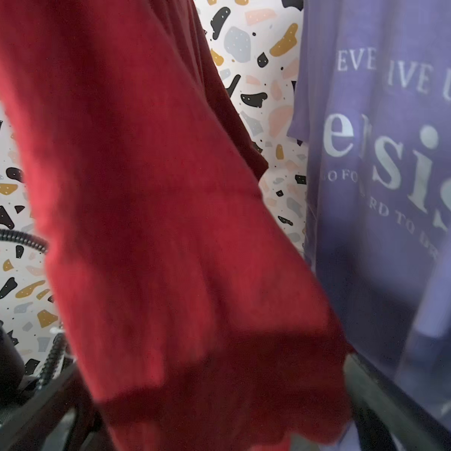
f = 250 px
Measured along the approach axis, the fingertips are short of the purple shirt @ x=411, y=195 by 3.3 inches.
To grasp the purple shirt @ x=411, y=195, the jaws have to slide right.
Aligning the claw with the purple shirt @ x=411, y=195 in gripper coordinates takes 4.5 inches to the right and 1.3 inches up.
